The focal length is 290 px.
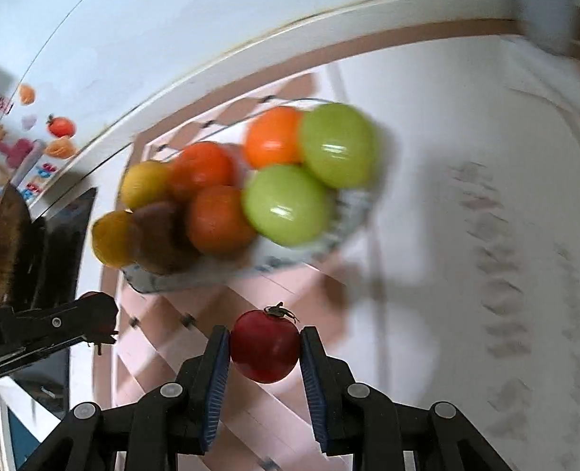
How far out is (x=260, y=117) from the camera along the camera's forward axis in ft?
0.71

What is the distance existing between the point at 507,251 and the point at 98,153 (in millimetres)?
578

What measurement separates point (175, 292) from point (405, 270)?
7.99 inches

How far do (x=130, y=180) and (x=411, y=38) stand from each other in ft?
1.11

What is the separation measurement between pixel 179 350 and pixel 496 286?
0.847 ft

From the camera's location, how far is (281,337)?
10.9 cm

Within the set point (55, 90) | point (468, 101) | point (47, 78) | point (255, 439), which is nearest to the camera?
point (255, 439)

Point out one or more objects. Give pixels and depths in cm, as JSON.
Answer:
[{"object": "plate", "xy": [305, 250], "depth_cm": 19.6}]

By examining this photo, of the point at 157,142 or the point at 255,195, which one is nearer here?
the point at 255,195

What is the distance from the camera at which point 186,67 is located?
32.5cm

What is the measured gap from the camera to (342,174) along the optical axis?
0.563ft

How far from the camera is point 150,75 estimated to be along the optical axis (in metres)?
0.32

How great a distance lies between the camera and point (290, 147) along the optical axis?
203 mm

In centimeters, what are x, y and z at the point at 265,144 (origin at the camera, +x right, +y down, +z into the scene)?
(-1.7, -6.7, 20.7)

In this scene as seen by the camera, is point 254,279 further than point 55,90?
No

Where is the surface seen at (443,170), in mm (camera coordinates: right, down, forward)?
(116, -51, 197)

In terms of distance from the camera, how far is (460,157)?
0.637ft

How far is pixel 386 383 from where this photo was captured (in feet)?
0.53
